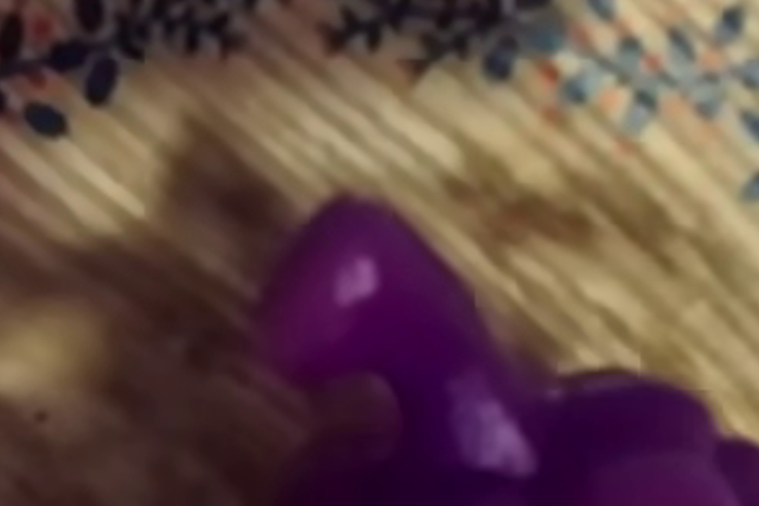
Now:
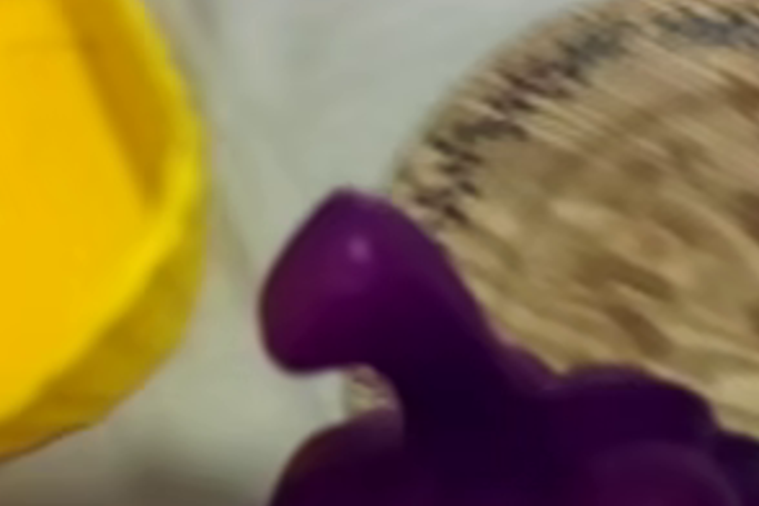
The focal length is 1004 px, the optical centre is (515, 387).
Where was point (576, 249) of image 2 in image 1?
[15, 473]
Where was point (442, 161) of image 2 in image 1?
out of view
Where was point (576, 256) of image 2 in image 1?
[13, 489]
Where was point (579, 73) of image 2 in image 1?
[94, 70]
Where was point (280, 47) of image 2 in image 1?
out of view
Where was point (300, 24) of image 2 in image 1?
out of view
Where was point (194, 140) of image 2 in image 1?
out of view
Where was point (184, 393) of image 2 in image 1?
out of view
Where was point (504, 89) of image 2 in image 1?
out of view
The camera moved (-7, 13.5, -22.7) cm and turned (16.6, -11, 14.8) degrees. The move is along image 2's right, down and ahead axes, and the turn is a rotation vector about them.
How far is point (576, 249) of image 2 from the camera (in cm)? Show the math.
Match in image 1: (15, 473)
Lens distortion: too large to triangulate
Depth ≈ 39.0 cm
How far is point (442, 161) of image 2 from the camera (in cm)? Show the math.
Match in image 1: out of view, so can't triangulate
Depth ≈ 38.2 cm
